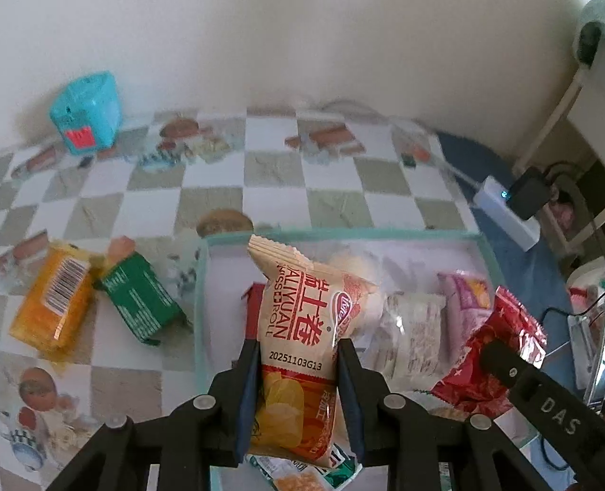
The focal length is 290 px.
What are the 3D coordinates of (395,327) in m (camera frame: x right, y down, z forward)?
(0.074, 0.064, 0.217)

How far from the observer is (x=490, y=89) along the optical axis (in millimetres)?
370

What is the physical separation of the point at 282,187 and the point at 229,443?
272 millimetres

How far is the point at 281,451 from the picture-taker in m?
0.088

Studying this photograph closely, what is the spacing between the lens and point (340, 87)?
1.226 feet

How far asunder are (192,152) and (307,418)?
0.317 meters

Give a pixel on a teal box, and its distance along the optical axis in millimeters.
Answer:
(84, 113), 244 millimeters

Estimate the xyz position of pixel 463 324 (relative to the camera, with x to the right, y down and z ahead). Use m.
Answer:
(0.139, 0.064, 0.216)

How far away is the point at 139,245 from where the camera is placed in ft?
0.799

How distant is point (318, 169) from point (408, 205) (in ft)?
0.368

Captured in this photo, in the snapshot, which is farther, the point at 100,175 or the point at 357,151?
the point at 357,151

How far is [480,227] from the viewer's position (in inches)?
13.18

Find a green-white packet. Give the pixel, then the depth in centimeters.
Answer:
(306, 484), 14.0 centimeters

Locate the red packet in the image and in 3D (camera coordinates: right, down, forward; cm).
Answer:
(472, 378), at (10.5, 7.8, 14.3)

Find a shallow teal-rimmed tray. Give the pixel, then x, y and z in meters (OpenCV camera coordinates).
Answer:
(344,235), at (0.037, -0.009, 0.256)

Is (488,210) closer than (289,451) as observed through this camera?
No

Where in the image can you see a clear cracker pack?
(410,332)

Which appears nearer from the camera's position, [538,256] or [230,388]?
[230,388]

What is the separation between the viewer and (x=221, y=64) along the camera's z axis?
319 millimetres

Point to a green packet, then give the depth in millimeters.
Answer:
[139,303], 192 millimeters

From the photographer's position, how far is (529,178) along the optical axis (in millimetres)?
283

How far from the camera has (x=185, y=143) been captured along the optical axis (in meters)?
0.327

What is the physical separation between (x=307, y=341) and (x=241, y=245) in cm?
15.2
